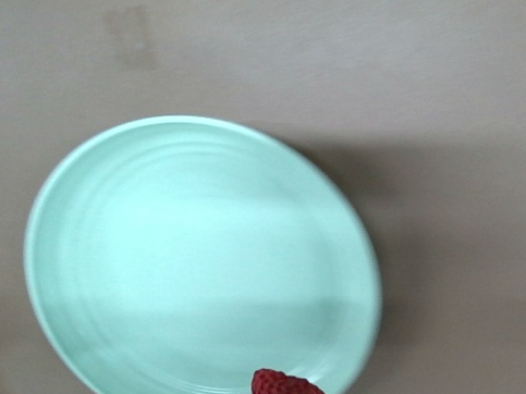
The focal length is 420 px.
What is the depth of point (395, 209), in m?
0.238
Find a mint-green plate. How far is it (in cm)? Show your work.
Position in the image: (197, 259)
Opposite edges: (39, 322), (358, 218)
Span in pixels = sqrt((358 - 39)^2 + (322 - 218)^2) = 336 px
True span: about 19.6 cm
Depth = focal length * true span / span in pixels = 420 * 19.6 / 336 = 24.5 cm
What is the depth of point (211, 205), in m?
0.239
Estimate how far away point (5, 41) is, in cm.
21.8
